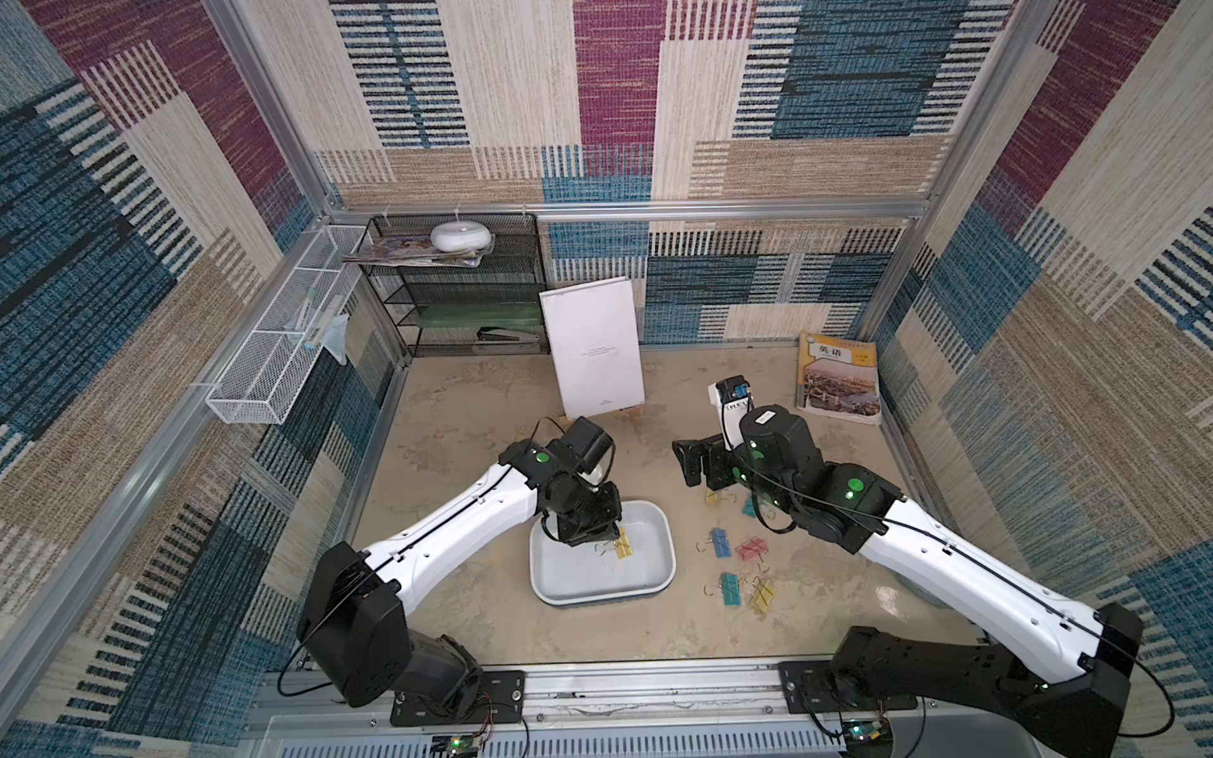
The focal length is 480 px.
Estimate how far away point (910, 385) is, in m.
1.07
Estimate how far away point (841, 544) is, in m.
0.50
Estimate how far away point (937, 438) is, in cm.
99.2
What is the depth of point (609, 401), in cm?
101.0
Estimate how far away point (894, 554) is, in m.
0.47
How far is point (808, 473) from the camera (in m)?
0.53
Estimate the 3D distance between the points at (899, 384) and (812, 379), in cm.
19.4
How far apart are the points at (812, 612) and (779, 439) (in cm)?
49.2
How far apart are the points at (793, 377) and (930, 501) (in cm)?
38.3
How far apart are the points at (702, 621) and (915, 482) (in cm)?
57.4
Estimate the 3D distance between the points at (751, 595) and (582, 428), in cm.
46.2
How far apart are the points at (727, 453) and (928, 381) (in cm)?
64.8
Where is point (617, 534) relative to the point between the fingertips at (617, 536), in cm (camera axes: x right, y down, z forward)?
0.0, -0.7, -1.4
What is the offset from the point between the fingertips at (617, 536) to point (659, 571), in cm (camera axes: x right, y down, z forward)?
7.5, 8.5, 7.7
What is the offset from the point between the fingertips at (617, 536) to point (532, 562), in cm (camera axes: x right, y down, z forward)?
-14.3, 5.1, 2.5
